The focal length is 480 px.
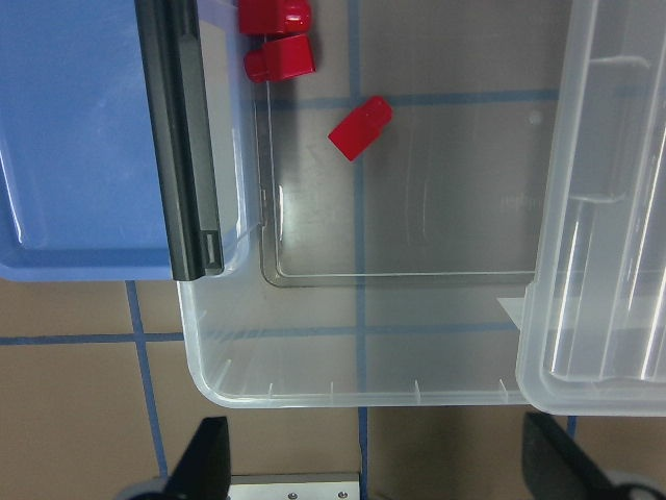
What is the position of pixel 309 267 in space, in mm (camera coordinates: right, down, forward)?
(-27, 15, 492)

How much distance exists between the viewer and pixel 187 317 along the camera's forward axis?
0.326m

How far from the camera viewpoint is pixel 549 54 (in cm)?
43.0

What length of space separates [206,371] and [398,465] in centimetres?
33.0

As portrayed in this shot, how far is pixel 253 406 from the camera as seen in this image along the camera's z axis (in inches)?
13.46

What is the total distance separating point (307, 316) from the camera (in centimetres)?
50.9

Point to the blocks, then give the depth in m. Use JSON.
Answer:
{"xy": [361, 126], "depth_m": 0.412}

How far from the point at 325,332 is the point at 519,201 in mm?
238

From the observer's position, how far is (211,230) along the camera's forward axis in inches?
12.09

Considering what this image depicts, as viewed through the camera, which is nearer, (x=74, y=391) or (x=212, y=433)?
(x=212, y=433)

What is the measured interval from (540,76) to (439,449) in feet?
1.356

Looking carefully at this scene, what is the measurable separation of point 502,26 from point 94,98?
0.372 meters

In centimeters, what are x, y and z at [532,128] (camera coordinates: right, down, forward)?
(18.3, -11.5, 44.9)

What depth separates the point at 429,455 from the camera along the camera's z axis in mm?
565

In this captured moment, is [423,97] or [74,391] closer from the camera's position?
[423,97]

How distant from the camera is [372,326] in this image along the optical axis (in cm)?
51.3

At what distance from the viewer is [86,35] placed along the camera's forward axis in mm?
426

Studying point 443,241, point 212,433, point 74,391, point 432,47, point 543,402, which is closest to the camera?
point 212,433
